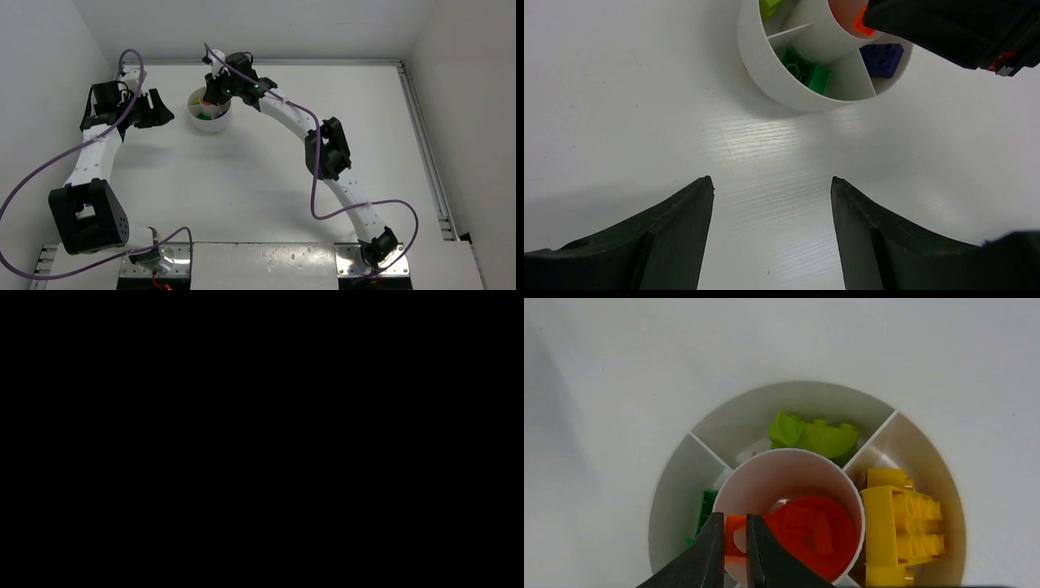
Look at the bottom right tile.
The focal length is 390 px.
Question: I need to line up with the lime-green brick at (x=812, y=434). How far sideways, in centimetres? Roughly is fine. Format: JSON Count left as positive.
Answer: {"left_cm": -4}

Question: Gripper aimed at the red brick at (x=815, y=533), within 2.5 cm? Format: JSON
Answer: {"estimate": false}

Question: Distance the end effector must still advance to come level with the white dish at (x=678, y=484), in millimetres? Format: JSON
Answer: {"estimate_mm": 56}

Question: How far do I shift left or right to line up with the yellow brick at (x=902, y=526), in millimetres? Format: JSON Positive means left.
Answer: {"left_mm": -66}

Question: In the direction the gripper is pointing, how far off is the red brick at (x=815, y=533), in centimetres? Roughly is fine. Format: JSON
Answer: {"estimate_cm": 2}

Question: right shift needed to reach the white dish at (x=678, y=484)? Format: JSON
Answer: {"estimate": false}

